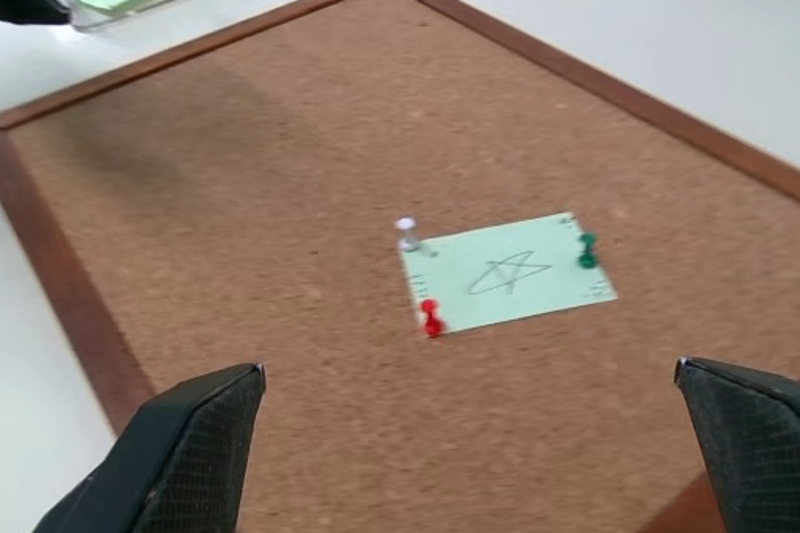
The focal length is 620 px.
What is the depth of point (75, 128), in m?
0.33
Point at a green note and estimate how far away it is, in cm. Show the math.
Position in the image: (504, 271)
Edge pixels: (408, 288), (594, 258)
Span in pixels = sqrt((594 - 408)**2 + (288 - 258)**2) = 188 px
Physical span ~ 7.6 cm
Depth = focal length * physical span / span in pixels = 620 * 7.6 / 188 = 25.1 cm
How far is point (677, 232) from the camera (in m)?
0.26
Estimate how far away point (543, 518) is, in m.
0.18
